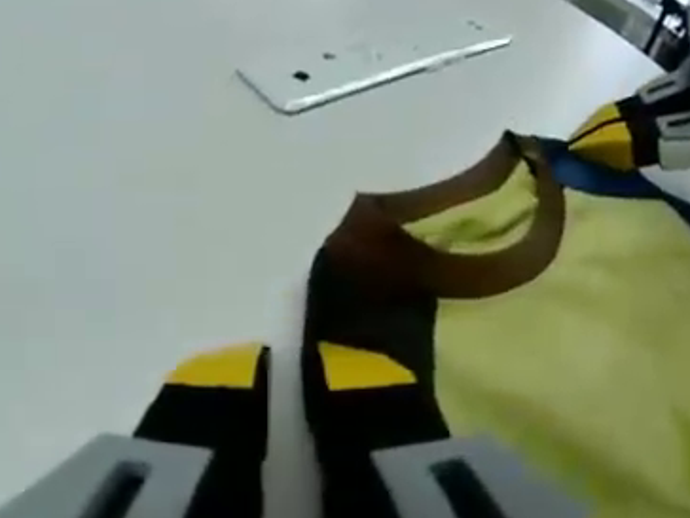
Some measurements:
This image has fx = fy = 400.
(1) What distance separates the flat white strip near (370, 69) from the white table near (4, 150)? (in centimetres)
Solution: I get 23.8 centimetres.
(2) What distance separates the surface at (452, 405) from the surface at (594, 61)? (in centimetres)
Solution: I get 48.5 centimetres.
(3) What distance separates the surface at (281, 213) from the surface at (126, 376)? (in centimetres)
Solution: I get 9.3 centimetres.
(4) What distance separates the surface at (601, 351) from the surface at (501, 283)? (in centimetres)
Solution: I get 6.3 centimetres.
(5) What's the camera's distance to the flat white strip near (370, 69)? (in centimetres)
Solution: 25.1 centimetres or so.
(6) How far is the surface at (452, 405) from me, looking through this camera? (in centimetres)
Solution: It's 13.0 centimetres away.
